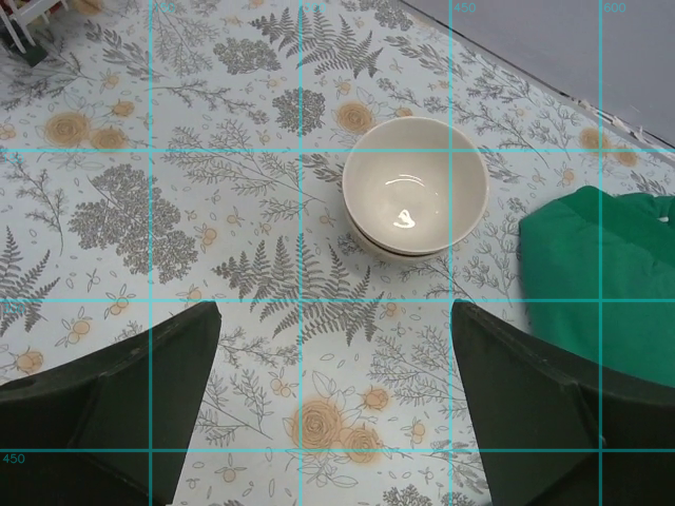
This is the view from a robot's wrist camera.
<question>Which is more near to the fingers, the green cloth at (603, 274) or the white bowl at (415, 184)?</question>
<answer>white bowl</answer>
